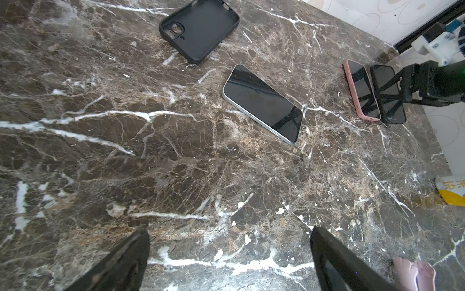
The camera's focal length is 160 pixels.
**Question:** When laying out callouts, which side of the bare phone, right or left, is farther from the gripper?
**Answer:** right

**Question:** If I slice the image with a vertical cut through the gripper, which piece, right or left, would not contain the bare phone?
**Answer:** left

